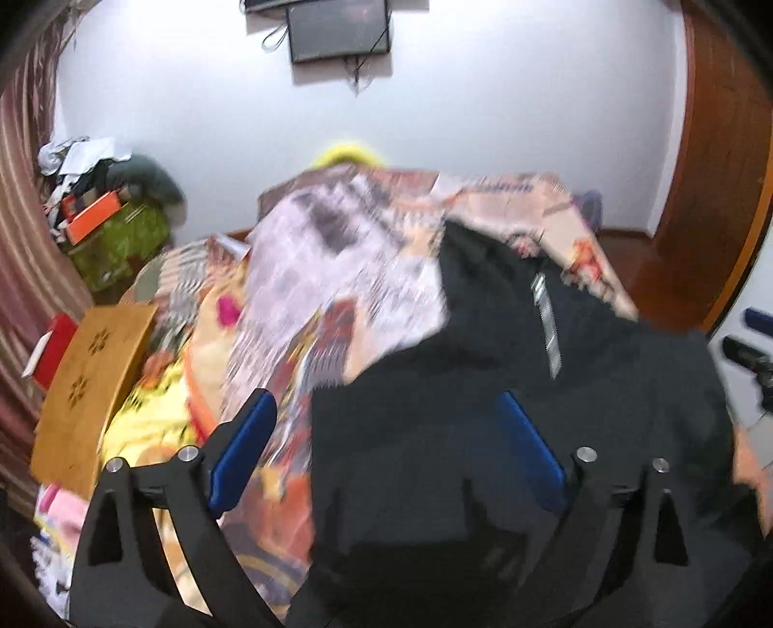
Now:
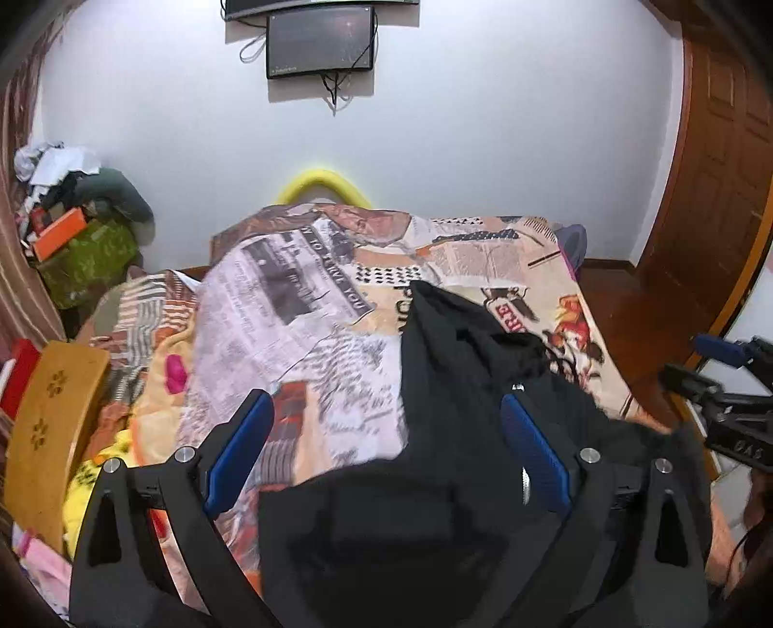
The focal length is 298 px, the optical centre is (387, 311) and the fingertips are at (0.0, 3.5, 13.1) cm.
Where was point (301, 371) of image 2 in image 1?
[349, 293]
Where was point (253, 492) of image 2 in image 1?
[307, 396]
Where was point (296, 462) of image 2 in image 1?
[347, 364]
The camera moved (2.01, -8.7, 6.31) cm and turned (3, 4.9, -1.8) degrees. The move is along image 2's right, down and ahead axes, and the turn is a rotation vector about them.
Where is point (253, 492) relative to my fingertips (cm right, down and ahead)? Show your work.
Match in image 1: (307, 396)
Lens distortion: too large to triangulate
Depth by eye: about 26.9 cm
Right of the camera: about -15.3 cm
Down from the camera: about 20.8 cm
From the fingertips = (right, down, depth) - fingertips = (-15.3, 20.8, 26.9) - (0.0, 3.5, 13.1) = (-15.3, 17.3, 13.8) cm
Between the fingers? no
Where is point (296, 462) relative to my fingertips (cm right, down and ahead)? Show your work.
Match in image 1: (347, 364)
Lens distortion: too large to triangulate
Depth by eye: about 30.1 cm
Right of the camera: about -10.5 cm
Down from the camera: about 17.4 cm
From the fingertips = (right, down, depth) - fingertips = (-10.5, 17.4, 30.1) - (0.0, 3.5, 13.1) = (-10.5, 13.9, 17.0) cm
Between the fingers? no
